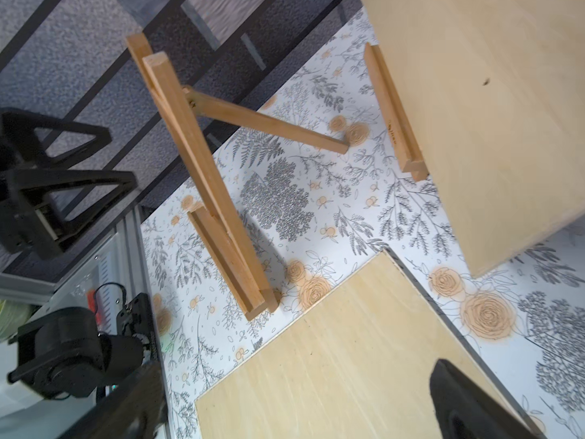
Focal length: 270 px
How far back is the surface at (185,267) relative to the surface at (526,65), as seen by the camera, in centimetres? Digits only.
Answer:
30.5
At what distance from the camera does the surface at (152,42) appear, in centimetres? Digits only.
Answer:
43.5
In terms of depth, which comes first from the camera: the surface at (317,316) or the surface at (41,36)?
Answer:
surface at (317,316)
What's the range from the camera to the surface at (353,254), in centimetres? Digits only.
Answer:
32.9
